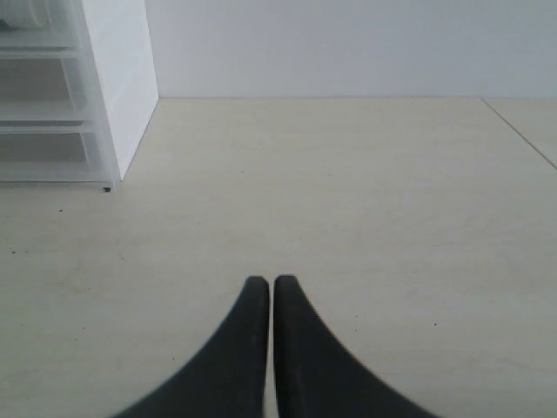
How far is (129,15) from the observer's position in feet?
1.668

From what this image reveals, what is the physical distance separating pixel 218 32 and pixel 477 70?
1.275ft

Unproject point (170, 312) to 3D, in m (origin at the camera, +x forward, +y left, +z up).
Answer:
(0.334, 0.083, -0.094)

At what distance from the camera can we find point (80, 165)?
463 mm

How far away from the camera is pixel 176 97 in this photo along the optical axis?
66.3 cm

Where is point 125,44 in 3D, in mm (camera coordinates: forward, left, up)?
(493, 173, 166)

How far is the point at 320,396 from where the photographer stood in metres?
0.064

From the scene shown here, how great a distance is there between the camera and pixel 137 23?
0.543m

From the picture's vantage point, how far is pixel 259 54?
628 mm

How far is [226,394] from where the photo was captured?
6.4cm

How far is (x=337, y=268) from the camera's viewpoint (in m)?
0.373

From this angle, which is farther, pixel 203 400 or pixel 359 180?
pixel 359 180

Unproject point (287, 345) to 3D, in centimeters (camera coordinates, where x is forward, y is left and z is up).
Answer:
(8.2, -0.2, -3.0)

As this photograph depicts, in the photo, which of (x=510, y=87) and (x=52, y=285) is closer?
(x=52, y=285)

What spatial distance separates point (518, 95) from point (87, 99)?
62.2cm

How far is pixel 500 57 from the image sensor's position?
2.103 feet

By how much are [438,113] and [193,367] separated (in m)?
0.634

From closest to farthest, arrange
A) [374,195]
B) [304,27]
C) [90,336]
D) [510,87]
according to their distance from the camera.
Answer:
[90,336] → [374,195] → [304,27] → [510,87]

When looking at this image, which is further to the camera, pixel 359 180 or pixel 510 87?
pixel 510 87

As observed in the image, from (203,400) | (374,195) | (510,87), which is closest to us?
(203,400)

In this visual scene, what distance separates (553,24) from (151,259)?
62.9cm

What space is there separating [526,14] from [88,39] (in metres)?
0.571

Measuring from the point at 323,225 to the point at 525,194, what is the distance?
0.230m
